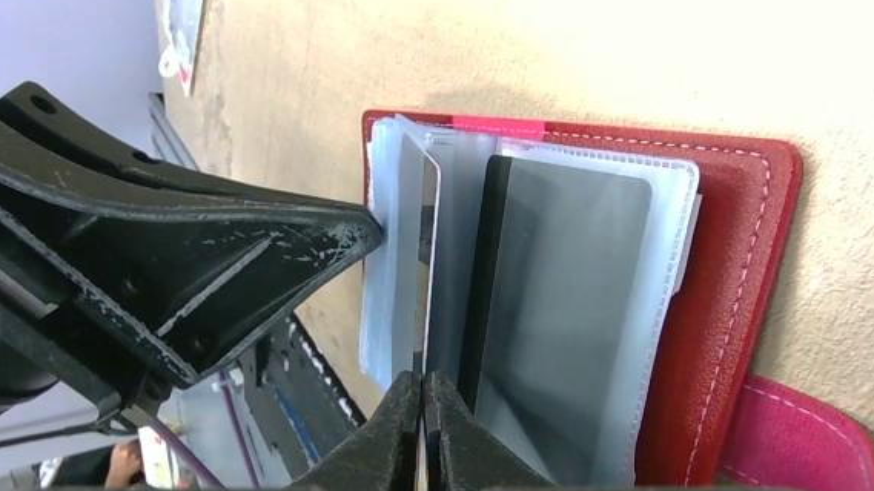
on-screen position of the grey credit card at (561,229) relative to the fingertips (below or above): above
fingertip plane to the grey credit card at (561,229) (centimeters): 2
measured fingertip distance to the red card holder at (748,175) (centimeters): 8
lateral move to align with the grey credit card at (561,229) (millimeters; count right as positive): +31
